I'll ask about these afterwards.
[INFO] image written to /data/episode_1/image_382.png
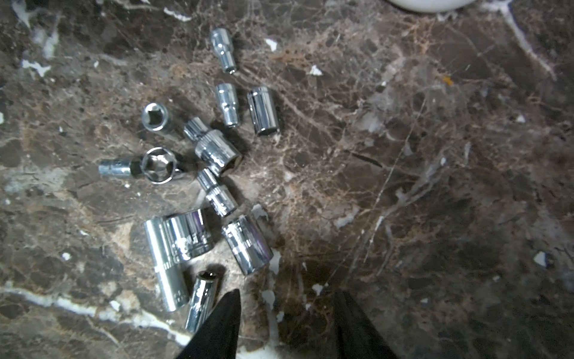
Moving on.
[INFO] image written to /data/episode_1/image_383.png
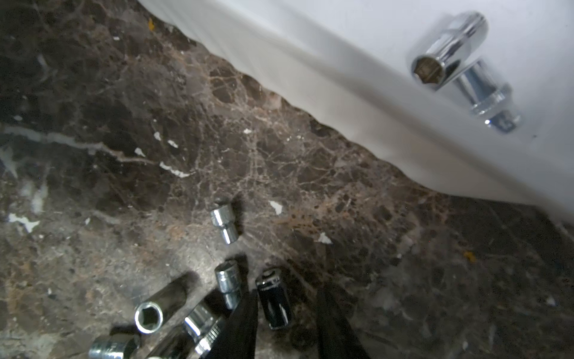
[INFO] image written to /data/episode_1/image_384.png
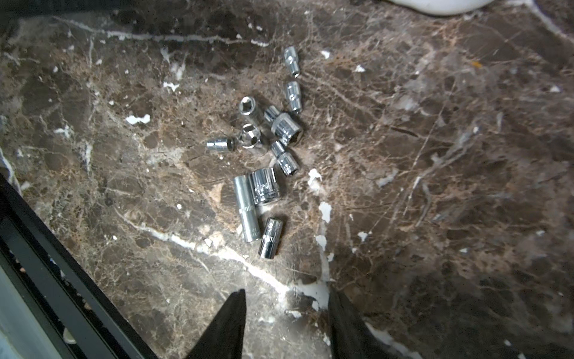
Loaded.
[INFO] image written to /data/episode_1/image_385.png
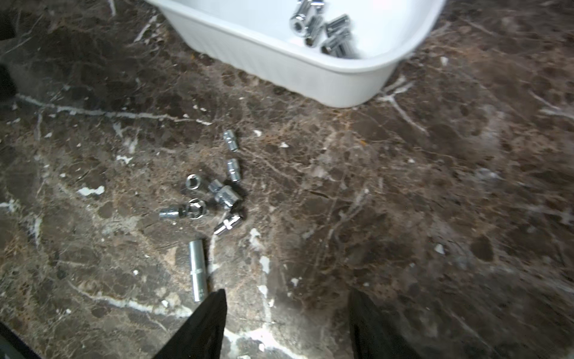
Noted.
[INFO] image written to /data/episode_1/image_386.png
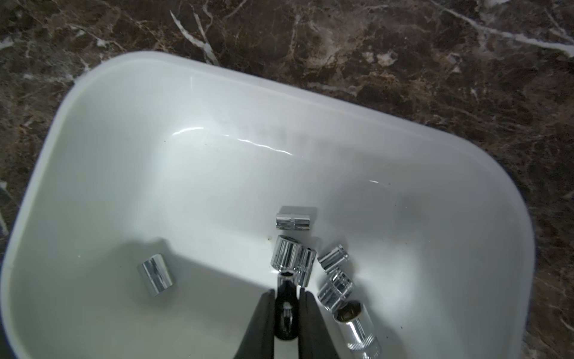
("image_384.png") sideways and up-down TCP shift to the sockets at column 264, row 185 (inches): 1 to the left, 1 up
